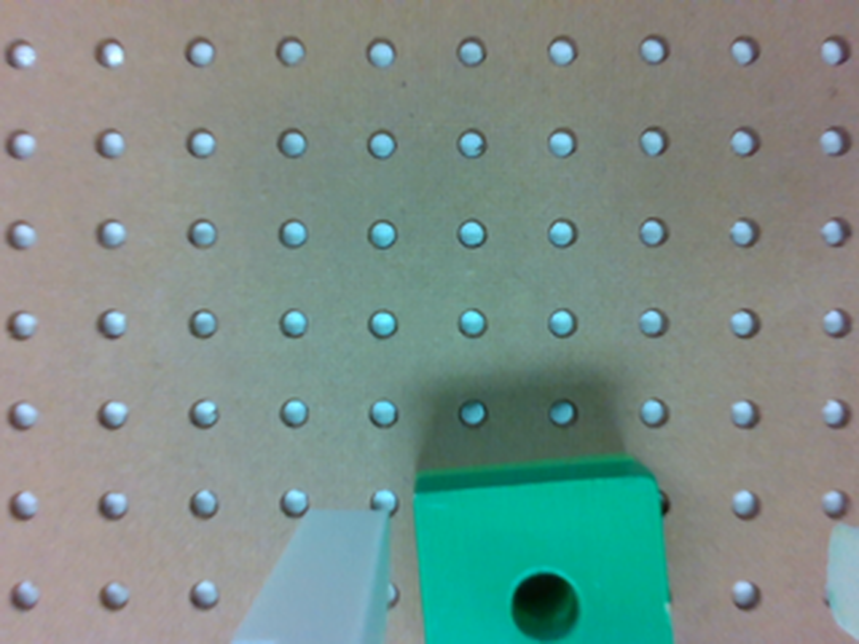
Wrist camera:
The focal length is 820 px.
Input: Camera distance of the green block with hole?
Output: 19.9 centimeters
